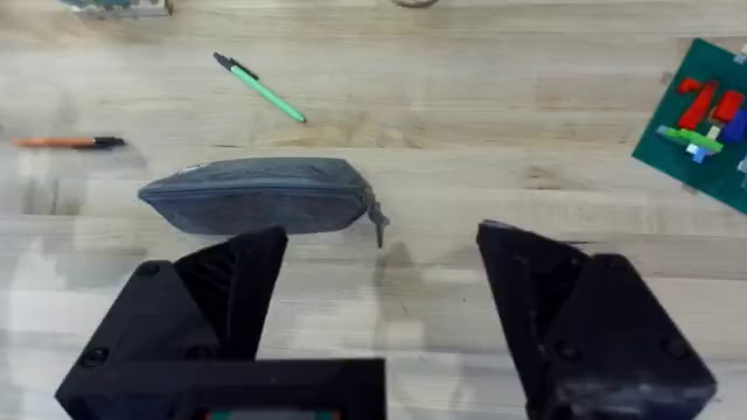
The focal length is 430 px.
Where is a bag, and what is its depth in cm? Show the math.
Location: (229, 197)
Edges: (145, 187), (378, 204)
Size in pixels = sqrt((378 - 145)**2 + (204 - 187)**2) = 234 px
Actual size ~ 23.6 cm
Distance = focal length * actual size / size in pixels = 430 * 23.6 / 234 = 43.4 cm
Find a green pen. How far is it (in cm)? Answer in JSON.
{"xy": [229, 63], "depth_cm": 52.5}
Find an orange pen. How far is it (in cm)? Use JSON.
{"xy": [35, 141], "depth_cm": 53.6}
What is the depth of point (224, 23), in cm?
54.4
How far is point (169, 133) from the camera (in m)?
0.53
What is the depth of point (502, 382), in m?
0.45
